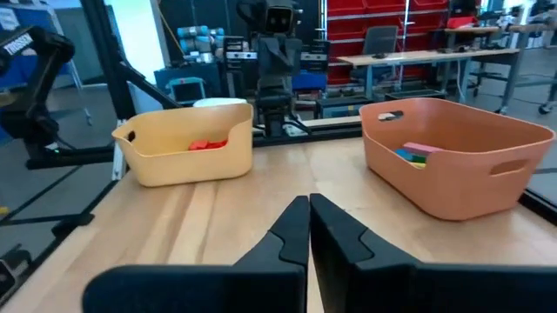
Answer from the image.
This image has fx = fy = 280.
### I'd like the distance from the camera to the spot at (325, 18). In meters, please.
Around 3.93 m

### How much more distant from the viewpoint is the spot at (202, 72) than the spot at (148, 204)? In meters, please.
Around 2.21 m

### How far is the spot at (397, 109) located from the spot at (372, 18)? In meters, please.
Around 3.93 m

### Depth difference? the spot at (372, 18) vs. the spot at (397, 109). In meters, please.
Around 3.31 m

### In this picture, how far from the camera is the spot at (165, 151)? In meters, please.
Around 0.70 m

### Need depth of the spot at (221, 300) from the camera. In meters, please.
Around 0.04 m

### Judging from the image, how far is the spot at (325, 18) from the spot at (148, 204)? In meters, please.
Around 4.06 m

